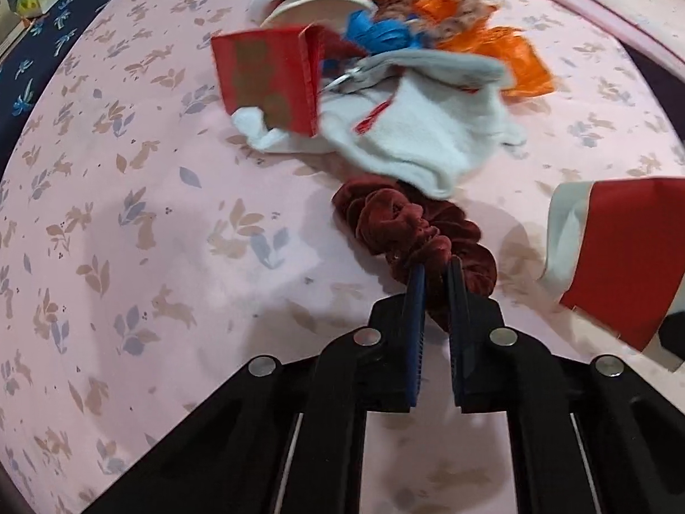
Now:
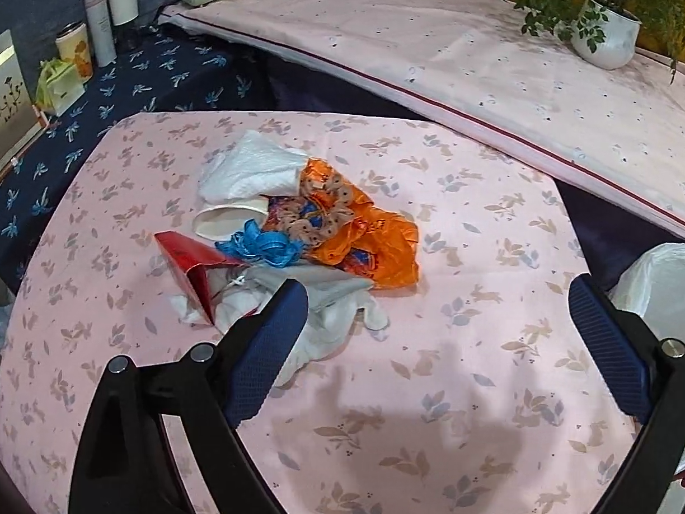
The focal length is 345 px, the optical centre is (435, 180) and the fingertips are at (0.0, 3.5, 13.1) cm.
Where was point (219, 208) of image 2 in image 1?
[311, 1]
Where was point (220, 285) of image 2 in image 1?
[322, 81]
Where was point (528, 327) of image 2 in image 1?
[643, 158]
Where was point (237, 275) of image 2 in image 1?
[348, 69]
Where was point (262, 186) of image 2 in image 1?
out of view
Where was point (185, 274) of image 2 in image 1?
[285, 51]
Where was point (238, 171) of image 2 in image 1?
out of view
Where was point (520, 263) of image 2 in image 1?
[618, 100]
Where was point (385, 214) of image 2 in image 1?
[501, 28]
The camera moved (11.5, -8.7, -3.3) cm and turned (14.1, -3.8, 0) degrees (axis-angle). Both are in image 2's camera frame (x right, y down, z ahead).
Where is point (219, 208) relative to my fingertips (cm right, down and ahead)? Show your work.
In image 1: (311, 1)
Lens distortion: too large to triangulate
Estimated depth ≈ 24.8 cm
Right of the camera ≈ -18.1 cm
Down from the camera ≈ 2.3 cm
From the fingertips = (right, down, depth) - fingertips = (-18.1, 2.3, 24.8) - (0.0, 3.5, 13.1) = (-18.1, -1.2, 11.7) cm
Between the fingers? no
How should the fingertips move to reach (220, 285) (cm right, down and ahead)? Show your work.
In image 1: (322, 81)
Lens distortion: too large to triangulate
Estimated depth ≈ 21.0 cm
Right of the camera ≈ -15.9 cm
Down from the camera ≈ 7.7 cm
From the fingertips = (right, down, depth) - fingertips = (-15.9, 7.7, 21.0) - (0.0, 3.5, 13.1) = (-15.9, 4.2, 7.9) cm
Between the fingers? no
